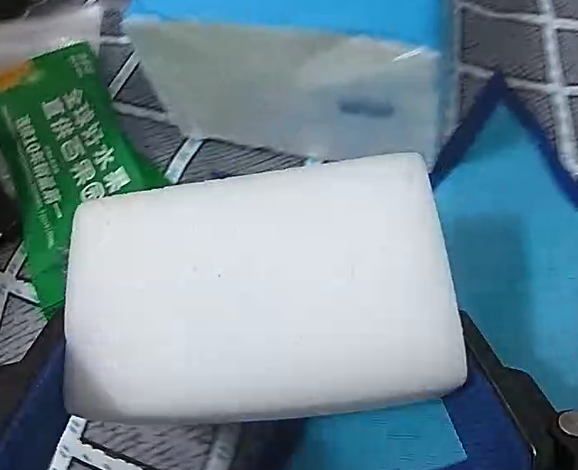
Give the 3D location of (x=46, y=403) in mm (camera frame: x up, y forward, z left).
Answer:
(-33, 87, 45)

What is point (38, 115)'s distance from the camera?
6.92 inches

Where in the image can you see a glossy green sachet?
[59, 153]

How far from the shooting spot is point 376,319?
93 mm

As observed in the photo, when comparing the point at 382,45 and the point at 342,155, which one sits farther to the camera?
the point at 342,155

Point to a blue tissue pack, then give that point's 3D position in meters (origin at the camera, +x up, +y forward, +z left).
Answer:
(302,2), at (0.059, 0.122, -0.004)

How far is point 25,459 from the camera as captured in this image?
7.5 centimetres

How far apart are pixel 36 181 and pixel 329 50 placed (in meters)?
0.109

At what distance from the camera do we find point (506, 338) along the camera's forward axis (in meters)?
0.127

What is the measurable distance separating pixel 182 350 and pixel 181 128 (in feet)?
0.322

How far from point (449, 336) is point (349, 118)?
75 millimetres

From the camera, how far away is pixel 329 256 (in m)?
0.099

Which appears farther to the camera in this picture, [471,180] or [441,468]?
[471,180]

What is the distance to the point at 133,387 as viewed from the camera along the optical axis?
94mm

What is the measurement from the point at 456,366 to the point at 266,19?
0.301ft

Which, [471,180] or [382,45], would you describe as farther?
[471,180]

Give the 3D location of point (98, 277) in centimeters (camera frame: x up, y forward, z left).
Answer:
(-1.0, 10.3, 4.0)

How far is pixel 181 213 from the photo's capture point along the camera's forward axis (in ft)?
0.350

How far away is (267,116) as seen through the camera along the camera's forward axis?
153 mm
